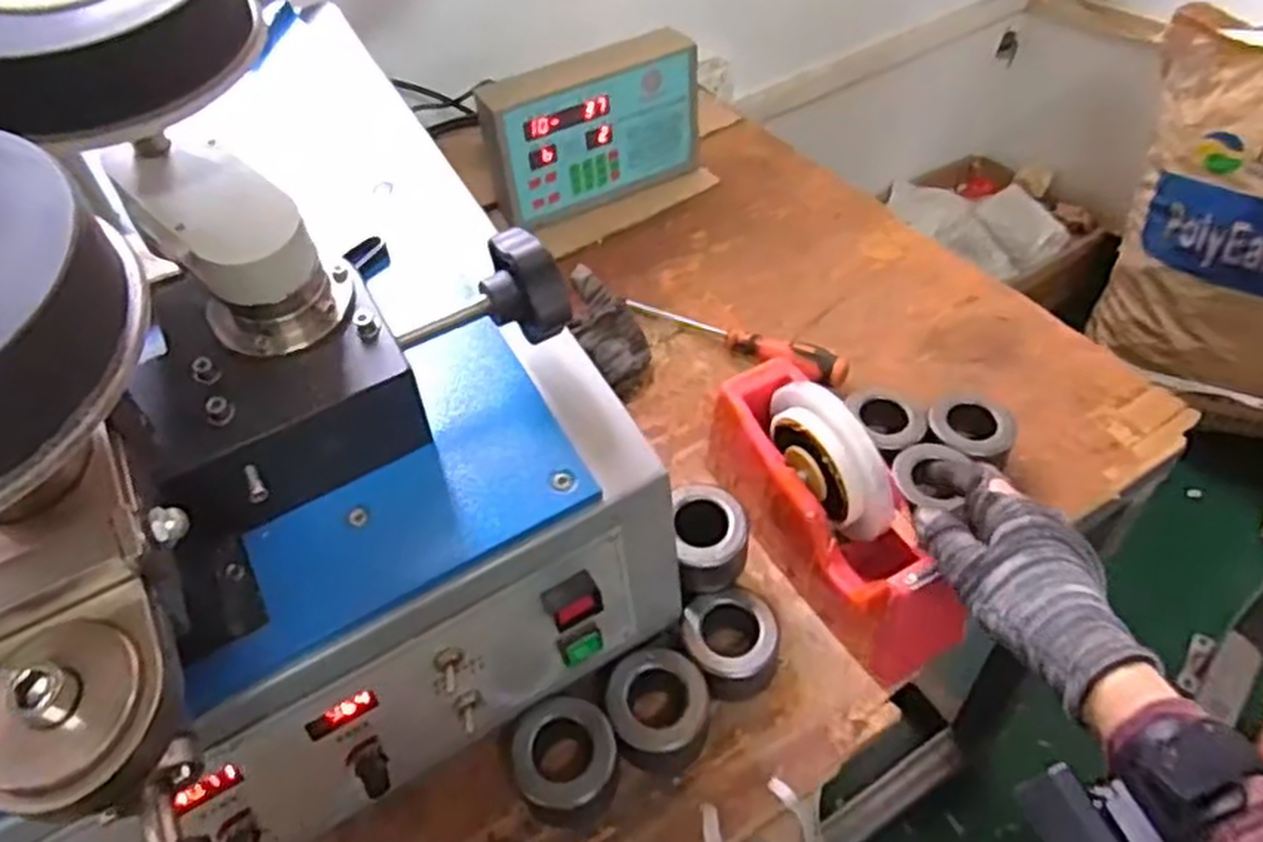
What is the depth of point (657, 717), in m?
0.496
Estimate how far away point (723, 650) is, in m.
0.524
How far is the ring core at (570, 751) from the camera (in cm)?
49.9
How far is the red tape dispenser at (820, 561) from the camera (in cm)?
56.6
